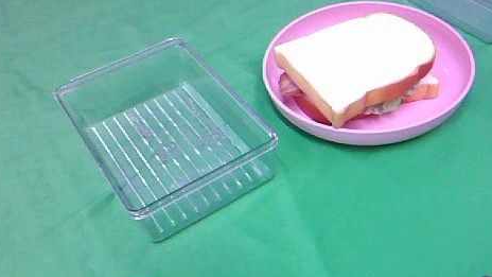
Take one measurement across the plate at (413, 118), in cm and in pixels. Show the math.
Actual size ≈ 20.6 cm
Edge pixels: (263, 73), (474, 73)
Size in the image = 474 - 263 = 211 px
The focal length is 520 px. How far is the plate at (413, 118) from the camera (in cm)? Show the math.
Depth = focal length * actual size / size in the image = 520 * 20.6 / 211 = 50.8 cm
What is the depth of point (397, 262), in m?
0.409
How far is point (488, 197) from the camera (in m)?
0.446
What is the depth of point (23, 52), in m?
0.616
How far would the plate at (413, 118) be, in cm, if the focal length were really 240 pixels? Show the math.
Depth = focal length * actual size / size in the image = 240 * 20.6 / 211 = 23.4 cm
